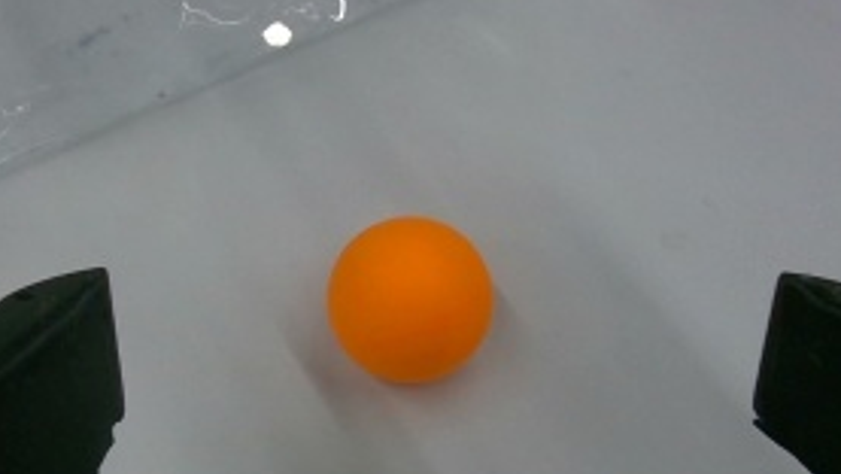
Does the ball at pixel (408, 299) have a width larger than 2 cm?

Yes.

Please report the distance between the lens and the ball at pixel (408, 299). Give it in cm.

14.4

